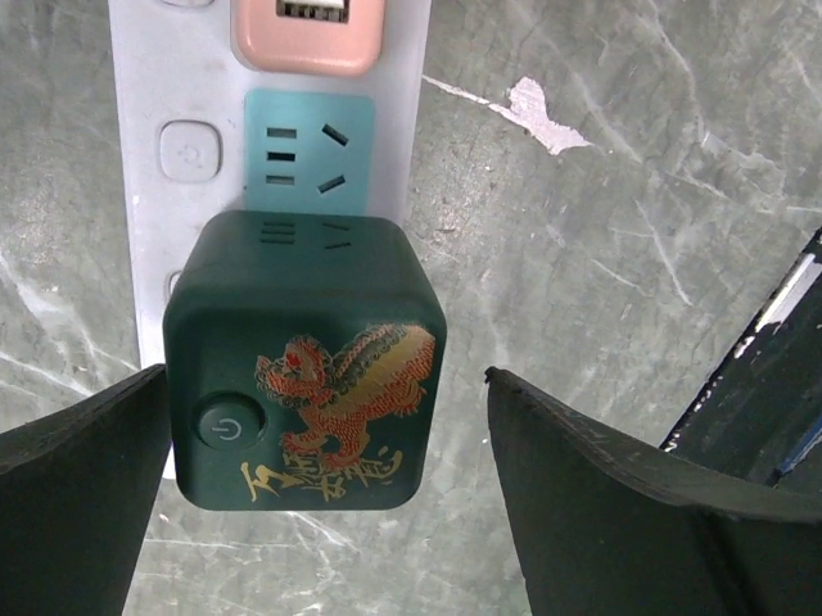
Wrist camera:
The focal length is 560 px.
Question: Suppose someone mistakenly exchanged the positions of the power strip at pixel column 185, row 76 and the orange dragon. Would the orange dragon end up on the left or right of the power strip from this camera's view?
(A) right
(B) left
Answer: B

Question: Suppose a bug flipped the camera feed horizontally. Would the power strip then show up to the right or left of the orange dragon?
(A) right
(B) left
Answer: A

Question: If objects were handed over in order from the top of the image to the bottom, which of the power strip or the orange dragon would be handed over first?
(A) the power strip
(B) the orange dragon
Answer: A

